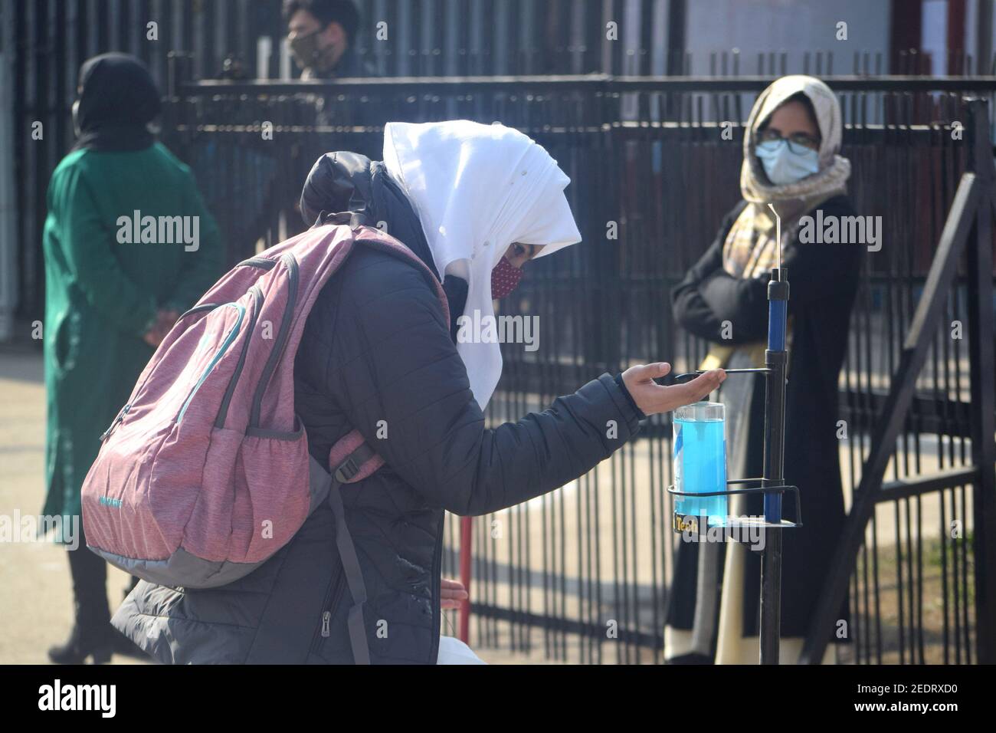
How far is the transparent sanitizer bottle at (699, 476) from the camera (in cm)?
214.6
